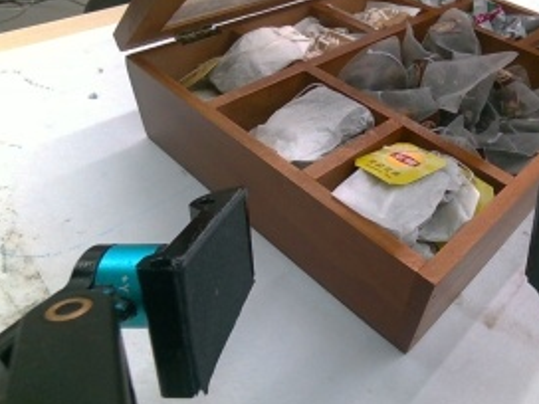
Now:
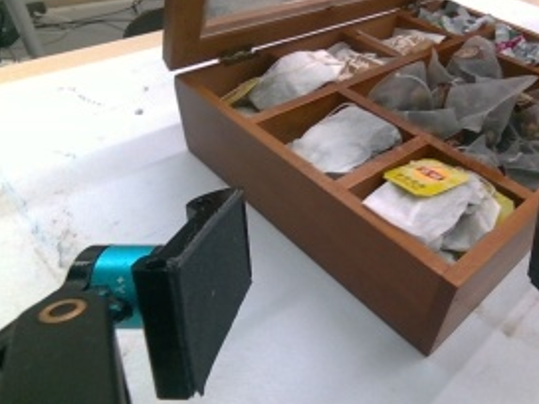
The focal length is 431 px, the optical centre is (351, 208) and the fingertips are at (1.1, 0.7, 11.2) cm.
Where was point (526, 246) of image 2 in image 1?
[507, 233]
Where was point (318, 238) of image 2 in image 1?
[287, 231]
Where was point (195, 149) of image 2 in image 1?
[154, 137]
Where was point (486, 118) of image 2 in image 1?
[464, 97]
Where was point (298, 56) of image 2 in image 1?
[262, 33]
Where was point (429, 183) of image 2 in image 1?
[403, 170]
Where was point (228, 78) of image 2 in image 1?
[188, 58]
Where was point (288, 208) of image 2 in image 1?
[254, 200]
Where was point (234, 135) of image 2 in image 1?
[193, 121]
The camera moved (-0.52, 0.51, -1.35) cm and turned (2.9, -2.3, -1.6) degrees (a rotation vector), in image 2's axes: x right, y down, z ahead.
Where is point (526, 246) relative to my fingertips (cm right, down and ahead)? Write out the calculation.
Match in image 1: (507, 233)
Lens distortion: small
Corrected for the turn = (507, 233) rotated by (-2.9, 2.3, 1.6) degrees = (527, 260)
Shift in y = 260 - 246 = 14 px
Pixels from centre = 260 - 208 = 52 px
Depth = (focal length · move down - pixels from centre · move ahead) / shift = (431 · 0.51 - 52 · (-1.35)) / 14 = (219.81 - (-70.2)) / 14 = 290.01 / 14 = 20.7 cm
Right of the camera = (x - centre x) · depth / focal length = (526 - 351) · 20.7 / 431 = 8.4 cm
Down from the camera = (y - centre y) · depth / focal length = (246 - 208) · 20.7 / 431 = 1.8 cm
Offset = (right, down, depth) - fingertips = (8.4, 1.8, 20.7) - (1.1, 0.7, 11.2) = (7.3, 1.1, 9.5) cm
Between the fingers? no
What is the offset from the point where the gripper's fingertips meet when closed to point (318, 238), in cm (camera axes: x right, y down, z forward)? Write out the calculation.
Match in image 1: (287, 231)
Lens distortion: small
Corrected for the turn = (287, 231) rotated by (-2.9, 2.3, 1.6) degrees = (303, 251)
Shift in x = 303 - 318 = -15 px
Pixels from centre = 303 - 351 = -48 px
Depth = (focal length · move right - pixels from centre · move ahead) / shift = (431 · (-0.52) - (-48) · (-1.35)) / (-15) = (-224.12 - 64.8) / (-15) = -288.92 / (-15) = 19.3 cm
Right of the camera = (x - centre x) · depth / focal length = (318 - 351) · 19.3 / 431 = -1.5 cm
Down from the camera = (y - centre y) · depth / focal length = (238 - 208) · 19.3 / 431 = 1.3 cm
Offset = (right, down, depth) - fingertips = (-1.5, 1.3, 19.3) - (1.1, 0.7, 11.2) = (-2.6, 0.6, 8.1) cm
Between the fingers? no
